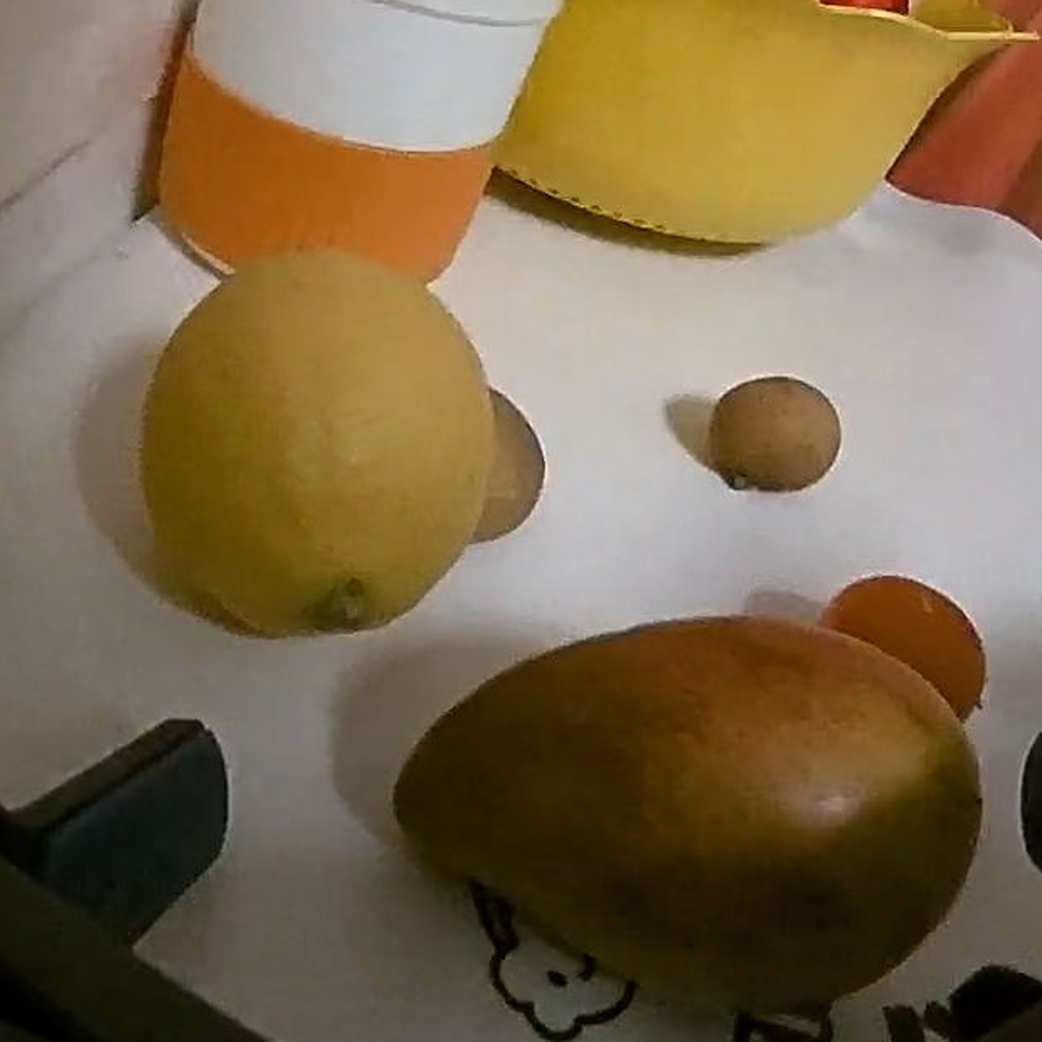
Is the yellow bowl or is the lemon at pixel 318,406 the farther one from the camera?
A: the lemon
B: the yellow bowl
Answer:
B
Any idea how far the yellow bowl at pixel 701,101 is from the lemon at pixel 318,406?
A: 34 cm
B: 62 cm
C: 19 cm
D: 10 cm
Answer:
C
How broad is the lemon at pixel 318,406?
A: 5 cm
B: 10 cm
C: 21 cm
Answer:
A
